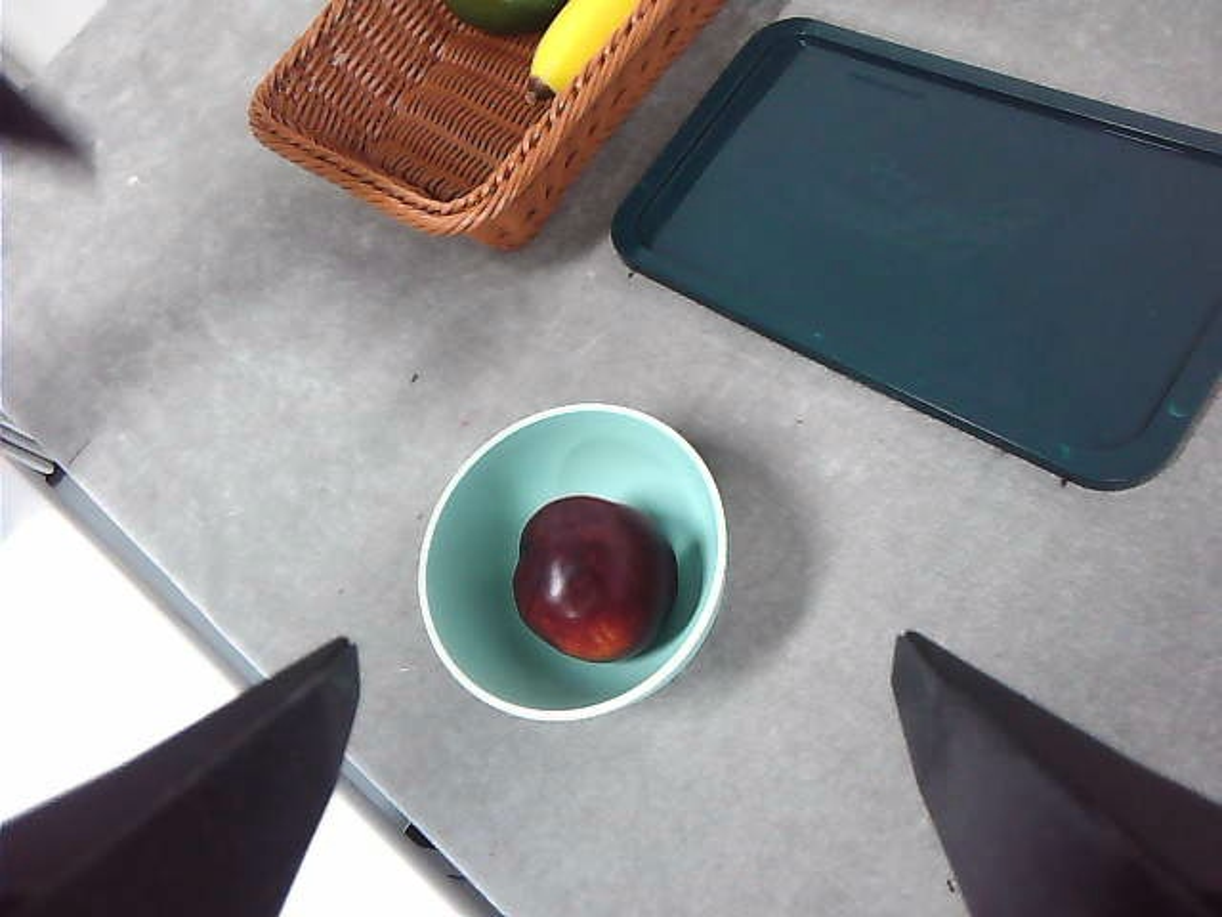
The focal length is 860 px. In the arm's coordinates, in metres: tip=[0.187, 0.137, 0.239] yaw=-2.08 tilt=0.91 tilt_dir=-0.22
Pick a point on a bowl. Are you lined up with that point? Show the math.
Bowl: at (459, 516)
Where the gripper would land if lowered vertically: (826, 815)
Gap right in the image ≈ -0.134 m
Gap up in the image ≈ 0.113 m
Image right, in the arm's axes = (cos(yaw), sin(yaw)) = (cos(-2.08), sin(-2.08)) = (-0.487, -0.873)
Image up, in the arm's axes = (-sin(yaw), cos(yaw)) = (0.873, -0.487)
Move = gap right · image right + gap up · image up = -0.134 · (-0.487, -0.873) + 0.113 · (0.873, -0.487) = (0.164, 0.062) m
Target = tip + move = (0.187, 0.137) + (0.164, 0.062) = (0.351, 0.199) m
Distance to move = √(0.164² + 0.062²) = 0.175 m
Lined up (within 0.02 m)? 0.175 ≥ 0.02, so no
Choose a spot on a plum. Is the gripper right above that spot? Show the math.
Plum: at (592, 575)
Where the gripper would land if lowered vertically: (826, 815)
Gap right in the image ≈ -0.067 m
Gap up in the image ≈ 0.075 m
Image right, in the arm's axes = (cos(yaw), sin(yaw)) = (cos(-2.08), sin(-2.08)) = (-0.487, -0.873)
Image up, in the arm's axes = (-sin(yaw), cos(yaw)) = (0.873, -0.487)
Move = gap right · image right + gap up · image up = -0.067 · (-0.487, -0.873) + 0.075 · (0.873, -0.487) = (0.098, 0.022) m
Target = tip + move = (0.187, 0.137) + (0.098, 0.022) = (0.285, 0.159) m
Distance to move = √(0.098² + 0.022²) = 0.100 m
Lined up (within 0.02 m)? 0.100 ≥ 0.02, so no
